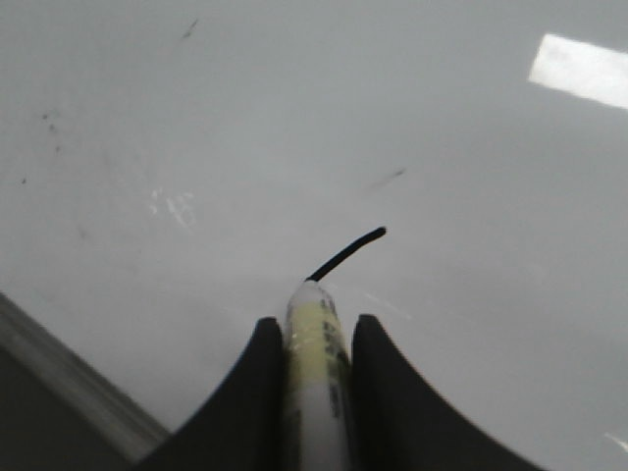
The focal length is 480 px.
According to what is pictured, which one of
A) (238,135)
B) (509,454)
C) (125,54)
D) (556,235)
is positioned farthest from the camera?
(125,54)

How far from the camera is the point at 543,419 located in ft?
0.49

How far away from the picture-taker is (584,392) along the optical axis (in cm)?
14.8

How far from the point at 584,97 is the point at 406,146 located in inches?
2.32

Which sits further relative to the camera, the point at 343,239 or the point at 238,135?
the point at 238,135

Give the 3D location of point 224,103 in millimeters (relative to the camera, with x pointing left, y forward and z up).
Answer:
(40, 203, 51)

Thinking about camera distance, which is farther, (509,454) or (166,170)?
(166,170)

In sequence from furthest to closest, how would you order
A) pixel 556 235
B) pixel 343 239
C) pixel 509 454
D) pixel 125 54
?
pixel 125 54
pixel 343 239
pixel 556 235
pixel 509 454

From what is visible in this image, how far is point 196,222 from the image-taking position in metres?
0.20

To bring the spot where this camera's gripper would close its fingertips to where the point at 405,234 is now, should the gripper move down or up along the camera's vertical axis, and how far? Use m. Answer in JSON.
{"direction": "up", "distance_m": 0.029}

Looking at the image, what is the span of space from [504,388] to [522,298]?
0.03 meters

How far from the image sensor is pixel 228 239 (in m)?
0.19

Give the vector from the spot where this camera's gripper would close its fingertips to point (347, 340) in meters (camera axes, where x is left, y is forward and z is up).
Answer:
(-0.010, 0.055, -0.010)

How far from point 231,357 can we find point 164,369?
0.03 metres

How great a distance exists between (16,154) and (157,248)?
97mm

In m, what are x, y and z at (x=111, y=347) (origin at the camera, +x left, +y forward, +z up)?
(0.087, 0.205, -0.052)

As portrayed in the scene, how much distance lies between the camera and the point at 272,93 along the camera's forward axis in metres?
0.20

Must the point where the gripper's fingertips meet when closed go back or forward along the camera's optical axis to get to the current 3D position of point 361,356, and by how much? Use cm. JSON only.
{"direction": "back", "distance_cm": 2.3}

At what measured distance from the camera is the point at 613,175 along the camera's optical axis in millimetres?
154

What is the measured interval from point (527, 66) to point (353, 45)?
0.06 m

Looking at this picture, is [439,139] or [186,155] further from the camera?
[186,155]

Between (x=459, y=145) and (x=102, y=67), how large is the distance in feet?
0.55

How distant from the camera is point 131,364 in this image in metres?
0.20

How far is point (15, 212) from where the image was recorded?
9.13 inches

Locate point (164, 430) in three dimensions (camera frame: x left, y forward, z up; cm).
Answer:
(6.1, 19.1, -8.1)

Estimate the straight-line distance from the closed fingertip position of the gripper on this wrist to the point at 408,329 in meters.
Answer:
0.06

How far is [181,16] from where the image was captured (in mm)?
216
